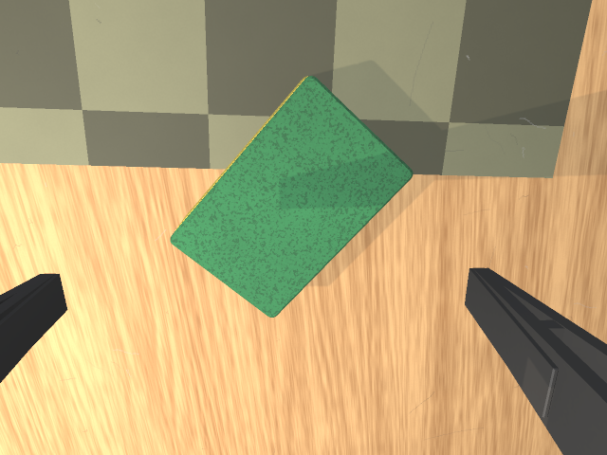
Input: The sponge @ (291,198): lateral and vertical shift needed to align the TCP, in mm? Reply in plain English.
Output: Needs 6 mm right and 4 mm up to point at the sponge @ (291,198).
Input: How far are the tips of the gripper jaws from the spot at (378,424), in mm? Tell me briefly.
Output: It measures 190 mm.
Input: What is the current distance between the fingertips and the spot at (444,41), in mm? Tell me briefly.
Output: 148 mm from the fingertips.
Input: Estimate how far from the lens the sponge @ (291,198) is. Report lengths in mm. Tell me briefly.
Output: It's about 183 mm away.
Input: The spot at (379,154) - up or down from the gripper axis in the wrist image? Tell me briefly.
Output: Go up to aim at the spot at (379,154).
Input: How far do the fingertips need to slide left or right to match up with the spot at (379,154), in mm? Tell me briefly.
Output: It's 42 mm right.
